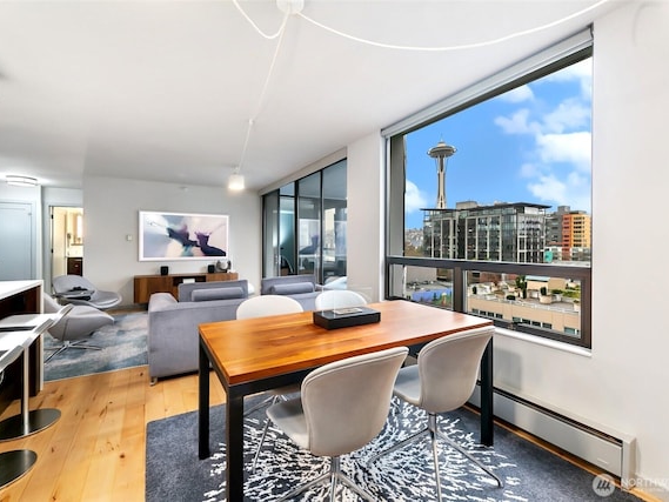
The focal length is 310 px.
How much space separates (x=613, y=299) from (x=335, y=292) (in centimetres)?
171

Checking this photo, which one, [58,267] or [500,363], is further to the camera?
[58,267]

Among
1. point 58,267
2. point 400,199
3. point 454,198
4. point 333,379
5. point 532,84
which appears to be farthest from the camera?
point 58,267

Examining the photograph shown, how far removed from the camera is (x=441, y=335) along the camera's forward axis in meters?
1.74

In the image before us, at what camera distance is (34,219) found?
6.12 meters

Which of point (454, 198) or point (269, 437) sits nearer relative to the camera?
point (269, 437)

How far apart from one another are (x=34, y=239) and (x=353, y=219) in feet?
22.2

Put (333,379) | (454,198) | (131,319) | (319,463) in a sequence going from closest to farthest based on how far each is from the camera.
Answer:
(333,379)
(319,463)
(454,198)
(131,319)

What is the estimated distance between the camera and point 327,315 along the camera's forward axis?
188 centimetres

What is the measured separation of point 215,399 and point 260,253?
16.3ft

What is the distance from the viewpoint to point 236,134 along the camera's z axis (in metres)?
3.54

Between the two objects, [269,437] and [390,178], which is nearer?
[269,437]

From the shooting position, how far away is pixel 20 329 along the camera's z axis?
78.3 inches

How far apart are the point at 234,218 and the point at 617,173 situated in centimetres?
649

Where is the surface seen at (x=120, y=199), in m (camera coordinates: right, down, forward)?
(-4.15, -1.00, 5.82)

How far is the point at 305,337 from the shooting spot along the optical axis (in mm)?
1624

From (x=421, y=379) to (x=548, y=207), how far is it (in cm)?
157

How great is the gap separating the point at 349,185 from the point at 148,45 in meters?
2.51

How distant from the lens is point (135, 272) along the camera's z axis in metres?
5.97

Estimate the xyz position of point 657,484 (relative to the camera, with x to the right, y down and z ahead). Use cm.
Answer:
(157, 114, 156)

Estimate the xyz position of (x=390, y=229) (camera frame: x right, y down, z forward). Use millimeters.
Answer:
(634, -241, 3528)

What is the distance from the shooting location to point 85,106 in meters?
2.75

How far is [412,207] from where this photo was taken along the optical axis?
3.38 meters
